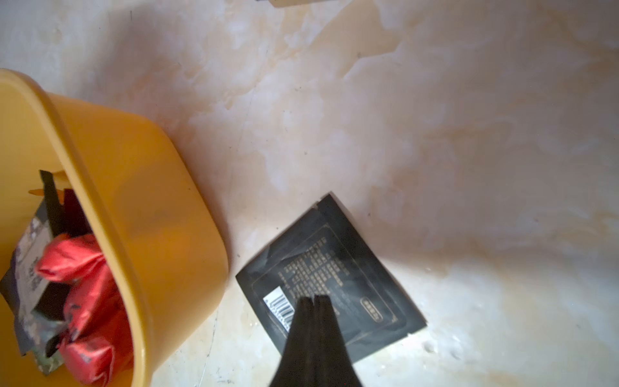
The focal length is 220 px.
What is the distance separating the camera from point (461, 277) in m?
0.10

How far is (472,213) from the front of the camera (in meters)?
0.10

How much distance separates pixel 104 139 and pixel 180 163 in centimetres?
4.3

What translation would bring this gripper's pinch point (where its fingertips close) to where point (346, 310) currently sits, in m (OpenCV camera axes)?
(0.020, 0.012, 0.027)

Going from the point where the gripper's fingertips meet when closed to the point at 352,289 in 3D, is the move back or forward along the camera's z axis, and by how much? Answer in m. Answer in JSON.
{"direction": "forward", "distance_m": 0.024}

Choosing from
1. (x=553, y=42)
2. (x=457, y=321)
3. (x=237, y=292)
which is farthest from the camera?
(x=237, y=292)

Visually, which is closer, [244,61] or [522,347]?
[522,347]

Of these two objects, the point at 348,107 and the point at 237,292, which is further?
the point at 237,292

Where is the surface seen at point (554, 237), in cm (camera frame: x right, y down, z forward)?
(10.1, 1.8, 8.9)

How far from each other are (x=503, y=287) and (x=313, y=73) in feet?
0.43

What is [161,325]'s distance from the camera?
94mm

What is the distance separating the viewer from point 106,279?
9.5cm

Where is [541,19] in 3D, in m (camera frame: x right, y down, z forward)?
(0.088, -0.061, 0.082)

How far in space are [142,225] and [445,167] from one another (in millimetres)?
141

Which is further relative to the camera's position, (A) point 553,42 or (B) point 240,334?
(B) point 240,334

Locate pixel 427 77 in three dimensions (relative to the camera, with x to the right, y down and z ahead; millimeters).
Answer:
(52, -47, 97)

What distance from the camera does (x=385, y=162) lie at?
10.7cm

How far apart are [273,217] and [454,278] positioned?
10.0 cm

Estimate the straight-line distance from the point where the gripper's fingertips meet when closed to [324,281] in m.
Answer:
0.03

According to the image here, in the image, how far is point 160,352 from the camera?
3.77 inches

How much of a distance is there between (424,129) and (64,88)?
0.983 feet

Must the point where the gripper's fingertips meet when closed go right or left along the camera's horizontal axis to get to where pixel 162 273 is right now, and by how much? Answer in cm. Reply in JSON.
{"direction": "left", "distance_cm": 6.8}

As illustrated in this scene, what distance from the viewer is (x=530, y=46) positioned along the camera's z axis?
0.277 feet

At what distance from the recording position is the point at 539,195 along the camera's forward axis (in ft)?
0.29

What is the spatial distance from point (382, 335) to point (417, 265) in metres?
0.04

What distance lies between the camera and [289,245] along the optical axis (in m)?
0.13

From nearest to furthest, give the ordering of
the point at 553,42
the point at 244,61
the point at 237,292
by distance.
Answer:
the point at 553,42 → the point at 244,61 → the point at 237,292
